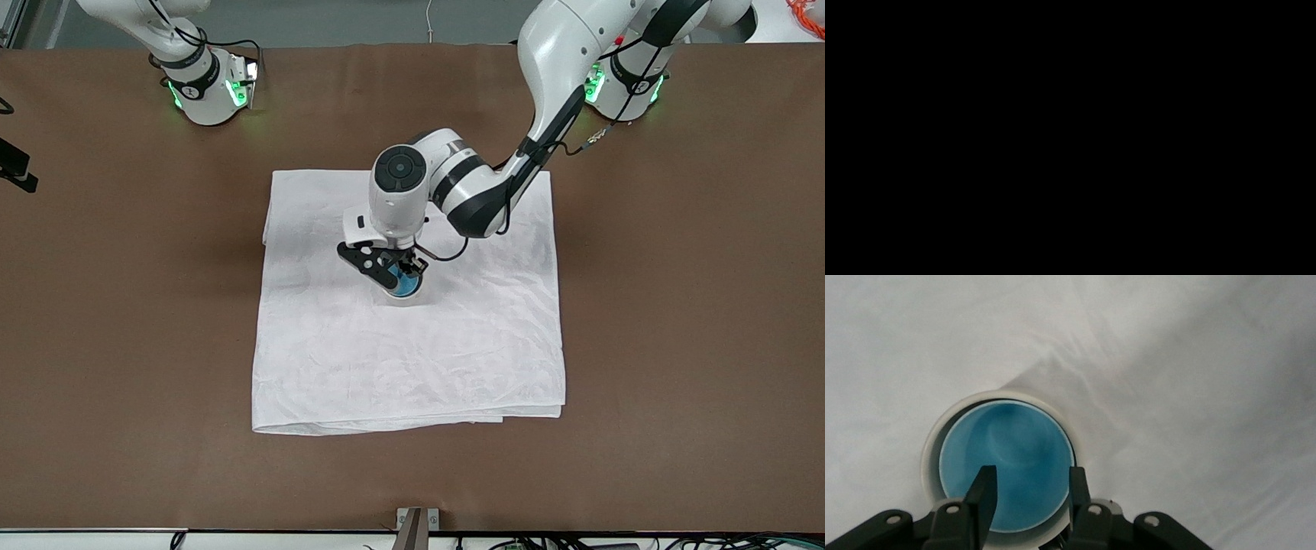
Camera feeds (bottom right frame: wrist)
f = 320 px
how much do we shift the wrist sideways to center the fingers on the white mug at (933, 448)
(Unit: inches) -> left 2.2 inches
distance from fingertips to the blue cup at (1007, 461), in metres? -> approximately 0.088 metres
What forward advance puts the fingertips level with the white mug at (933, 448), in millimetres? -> approximately 18 millimetres
